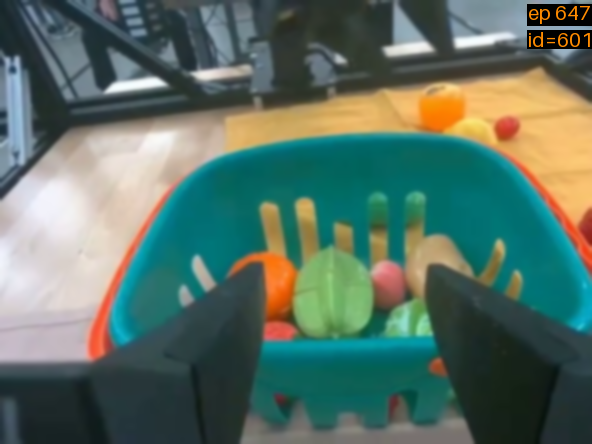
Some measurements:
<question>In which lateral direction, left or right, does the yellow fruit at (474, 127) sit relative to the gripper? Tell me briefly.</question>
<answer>In this image, the yellow fruit at (474, 127) sits on the gripper's right.</answer>
